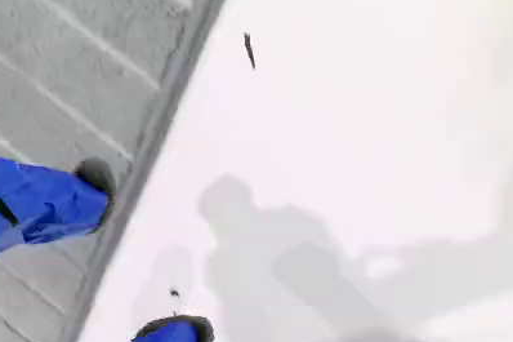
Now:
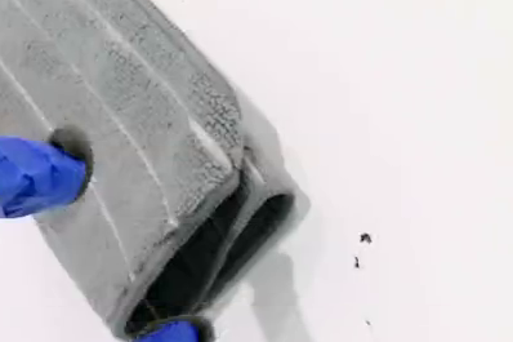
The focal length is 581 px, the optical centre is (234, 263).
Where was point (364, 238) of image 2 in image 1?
[174, 292]
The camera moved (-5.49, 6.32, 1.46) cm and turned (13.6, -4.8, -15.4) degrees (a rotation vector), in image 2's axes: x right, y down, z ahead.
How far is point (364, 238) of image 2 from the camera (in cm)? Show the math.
Match in image 1: (174, 292)
Lens distortion: small
With the camera's turn undone = (174, 292) rotated by (-13.6, 4.8, 15.4) degrees = (197, 421)
Parallax in y = 421 - 238 = 183 px
Pixels from centre = 421 - 263 = 158 px
Depth = (focal length × move down - pixels from centre × move ahead) / parallax = (581 × 6.32 - 158 × 1.46) / 183 = (3671.92 - 230.68) / 183 = 3441.24 / 183 = 18.8 cm
